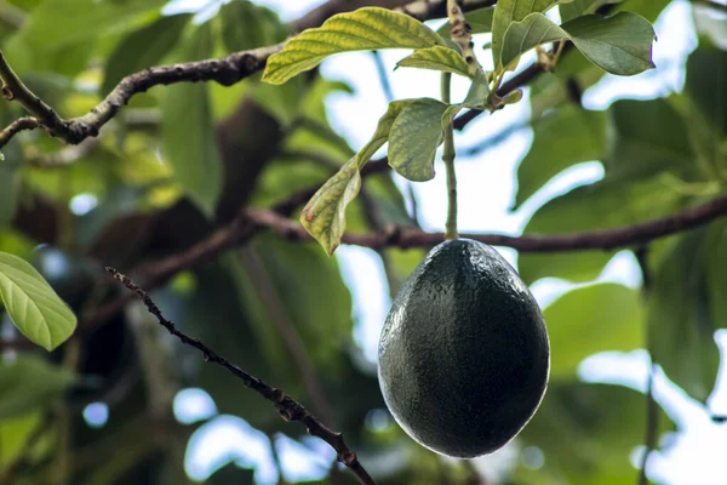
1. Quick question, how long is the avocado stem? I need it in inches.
3.5 in
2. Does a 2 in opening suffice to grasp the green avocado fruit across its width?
no
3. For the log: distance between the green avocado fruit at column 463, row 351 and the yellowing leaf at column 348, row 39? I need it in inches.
6.7 in
